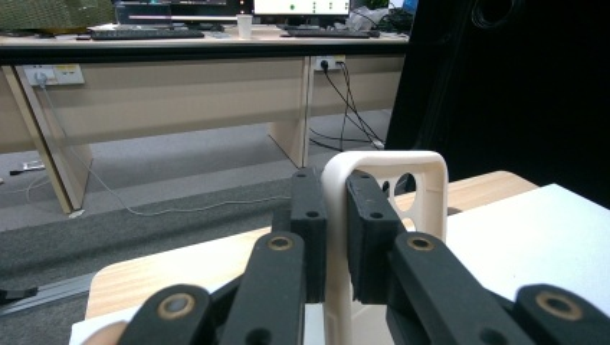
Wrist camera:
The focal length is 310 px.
A string stretched from the point at (x=154, y=164) to the point at (x=463, y=98) would measure 5.4ft.
Of the point at (x=599, y=295) and the point at (x=154, y=164), the one sitting further away is the point at (x=154, y=164).
From the viewpoint of this photo, the point at (x=463, y=98) is 4.4ft away.
The real-world distance between the point at (x=137, y=56) and the point at (x=599, y=295) is approximately 3.6ft.
Going straight from the point at (x=307, y=101) to the point at (x=118, y=227) covers 3.5ft.
The point at (x=137, y=56) lies at roughly 2.9ft from the camera.
In this image, the depth of the point at (x=75, y=36) is roughly 3.9ft.
